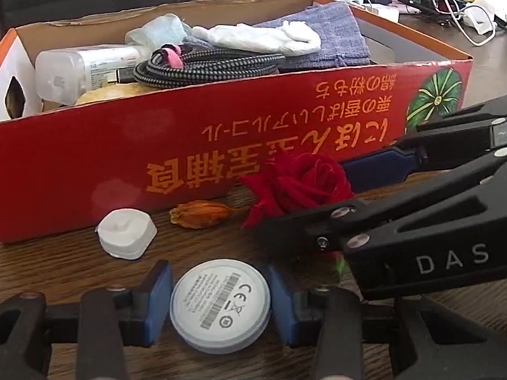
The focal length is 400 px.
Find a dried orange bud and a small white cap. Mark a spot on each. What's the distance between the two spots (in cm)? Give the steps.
Dried orange bud: at (203, 215), depth: about 20.0 cm
Small white cap: at (127, 234), depth: about 18.8 cm
Offset in the image plane: about 3.7 cm
Depth offset = 20.0 - 18.8 = 1.2 cm
Straight-line distance = sqrt(offset in the image plane^2 + depth offset^2) = sqrt(3.7^2 + 1.2^2) = 3.9 cm
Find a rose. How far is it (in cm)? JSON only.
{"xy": [299, 183], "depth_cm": 17.4}
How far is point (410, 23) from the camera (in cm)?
64.9
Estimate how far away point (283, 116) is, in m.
0.205
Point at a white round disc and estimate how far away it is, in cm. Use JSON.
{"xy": [219, 308], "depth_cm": 14.0}
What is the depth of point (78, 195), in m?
0.188
